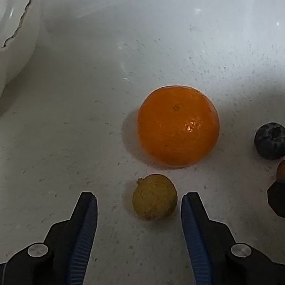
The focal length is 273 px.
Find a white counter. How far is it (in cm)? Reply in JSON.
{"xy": [230, 41], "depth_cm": 22.2}
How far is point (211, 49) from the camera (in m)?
0.217
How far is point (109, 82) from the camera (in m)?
0.205
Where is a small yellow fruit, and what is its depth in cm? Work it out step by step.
Pixel: (154, 196)
Edges: (154, 173), (154, 221)
Size in the image = 221 - 173 = 48 px
Real size ≈ 2.3 cm
Depth = focal length × real size / size in the image = 273 × 2.3 / 48 = 13.1 cm
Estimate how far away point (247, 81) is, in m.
0.190
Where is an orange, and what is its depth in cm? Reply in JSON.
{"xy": [177, 126], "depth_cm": 13.3}
